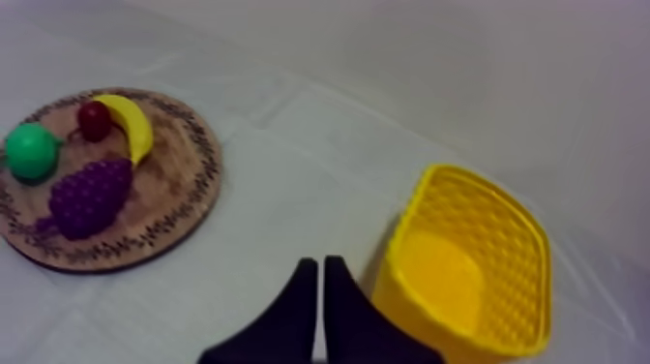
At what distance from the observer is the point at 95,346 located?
25.8cm

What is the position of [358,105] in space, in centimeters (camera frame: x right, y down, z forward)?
(4.0, -13.7, 64.7)

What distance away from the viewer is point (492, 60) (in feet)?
1.760

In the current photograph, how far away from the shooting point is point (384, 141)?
0.596 metres

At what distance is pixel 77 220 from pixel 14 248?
93mm

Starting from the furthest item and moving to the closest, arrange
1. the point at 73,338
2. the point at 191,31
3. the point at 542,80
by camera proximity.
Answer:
the point at 191,31, the point at 542,80, the point at 73,338

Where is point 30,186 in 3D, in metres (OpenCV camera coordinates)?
(-0.348, 0.003, 0.326)

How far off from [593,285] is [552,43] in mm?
400

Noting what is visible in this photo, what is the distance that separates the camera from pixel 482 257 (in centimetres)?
44.9

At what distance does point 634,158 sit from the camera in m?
0.513

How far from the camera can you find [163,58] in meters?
0.582

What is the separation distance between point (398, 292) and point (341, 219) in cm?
18.8

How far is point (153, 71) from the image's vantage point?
0.550m

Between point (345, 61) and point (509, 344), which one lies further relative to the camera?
point (345, 61)

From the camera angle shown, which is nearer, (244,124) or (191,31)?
(244,124)

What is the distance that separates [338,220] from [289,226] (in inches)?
2.45

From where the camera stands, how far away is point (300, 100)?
23.85 inches

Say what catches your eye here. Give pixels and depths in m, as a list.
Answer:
- basket (464, 267): 0.447 m
- grapes (89, 197): 0.310 m
